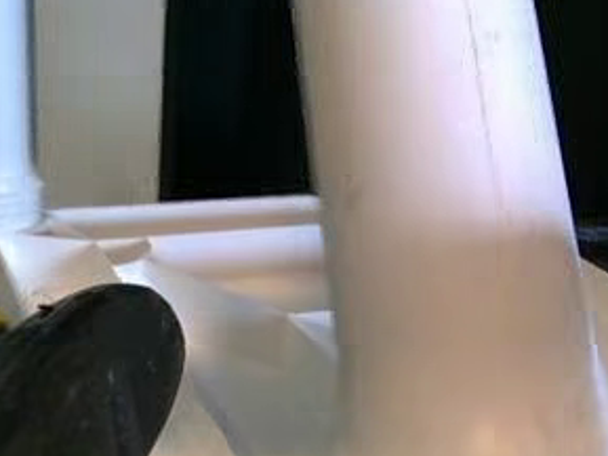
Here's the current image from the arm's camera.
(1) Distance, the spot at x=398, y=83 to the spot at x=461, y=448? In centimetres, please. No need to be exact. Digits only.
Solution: 4
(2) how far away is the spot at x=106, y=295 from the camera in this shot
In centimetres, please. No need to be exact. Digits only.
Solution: 9
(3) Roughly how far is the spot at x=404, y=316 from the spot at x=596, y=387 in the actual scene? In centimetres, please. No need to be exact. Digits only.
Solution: 2
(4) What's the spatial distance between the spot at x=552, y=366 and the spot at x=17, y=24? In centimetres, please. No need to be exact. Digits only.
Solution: 46
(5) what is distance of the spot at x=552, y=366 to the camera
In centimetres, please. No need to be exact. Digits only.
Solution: 9
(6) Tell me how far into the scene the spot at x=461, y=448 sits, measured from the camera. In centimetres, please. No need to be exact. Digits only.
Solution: 9
